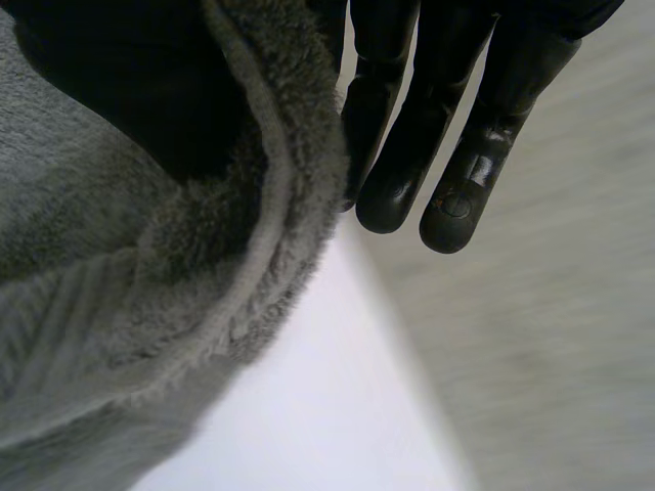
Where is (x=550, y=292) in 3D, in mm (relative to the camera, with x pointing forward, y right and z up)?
(538, 304, -67)

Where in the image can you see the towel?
(123, 307)

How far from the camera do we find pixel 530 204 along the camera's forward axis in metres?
0.545

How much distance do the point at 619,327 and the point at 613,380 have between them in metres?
0.068

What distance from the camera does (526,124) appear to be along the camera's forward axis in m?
0.542

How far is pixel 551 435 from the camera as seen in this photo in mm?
542

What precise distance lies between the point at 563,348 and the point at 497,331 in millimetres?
82

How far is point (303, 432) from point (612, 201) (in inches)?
18.24

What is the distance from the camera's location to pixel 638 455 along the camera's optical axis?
497 millimetres

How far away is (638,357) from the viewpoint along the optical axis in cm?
49.4

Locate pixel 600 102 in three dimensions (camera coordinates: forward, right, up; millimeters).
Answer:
(503, 348, 176)

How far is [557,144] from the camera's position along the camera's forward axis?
52.7cm

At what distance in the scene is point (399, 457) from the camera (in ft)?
1.691

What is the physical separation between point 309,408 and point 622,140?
0.494 m

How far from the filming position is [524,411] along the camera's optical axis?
55.7cm
